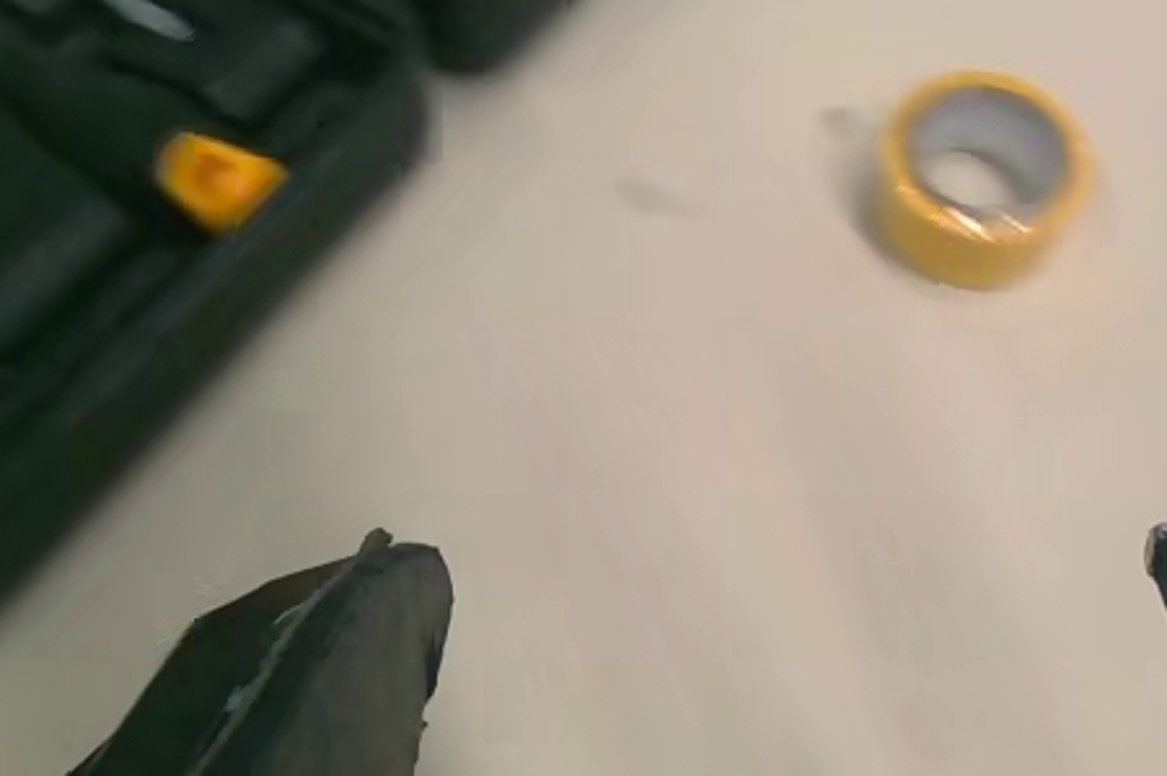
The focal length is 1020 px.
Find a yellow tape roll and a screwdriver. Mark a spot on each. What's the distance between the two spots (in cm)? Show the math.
Yellow tape roll: at (994, 117), depth ~ 22.3 cm
Screwdriver: at (138, 135), depth ~ 20.9 cm
Difference in the image plane ~ 18.1 cm
Depth difference = 22.3 - 20.9 = 1.4 cm
Total distance = sqrt(difference in the image plane**2 + depth difference**2) = sqrt(18.1**2 + 1.4**2) = 18.2 cm
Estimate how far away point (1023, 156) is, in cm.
22.2
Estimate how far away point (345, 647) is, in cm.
7.3
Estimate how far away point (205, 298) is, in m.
0.19
